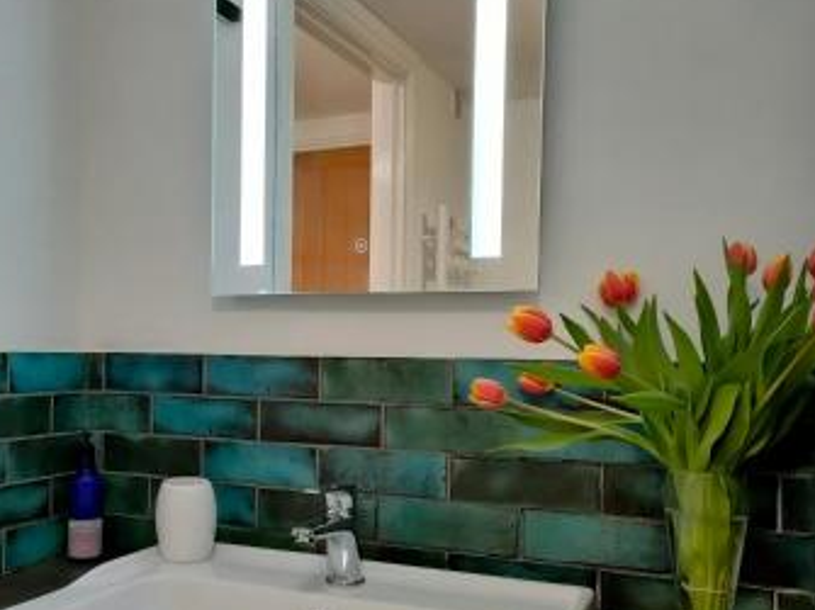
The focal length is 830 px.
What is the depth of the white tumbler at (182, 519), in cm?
128.5
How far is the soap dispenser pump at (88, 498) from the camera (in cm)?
141.4
